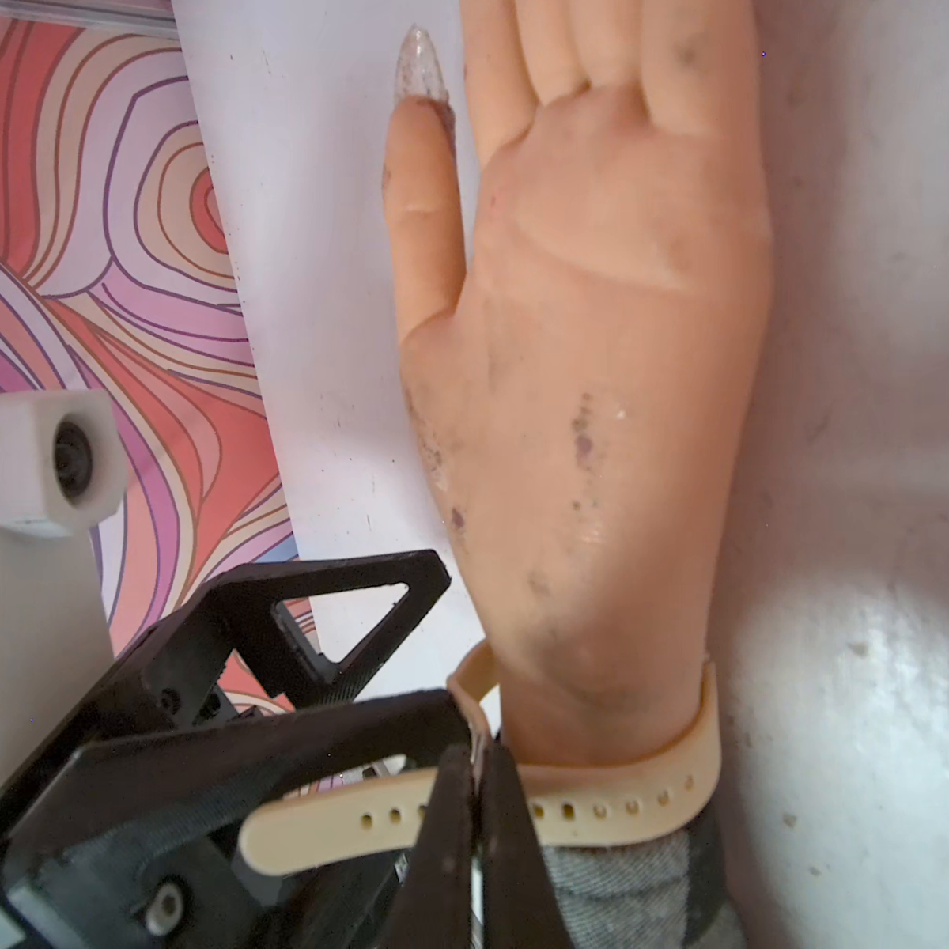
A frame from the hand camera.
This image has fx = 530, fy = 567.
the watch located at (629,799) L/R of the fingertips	right
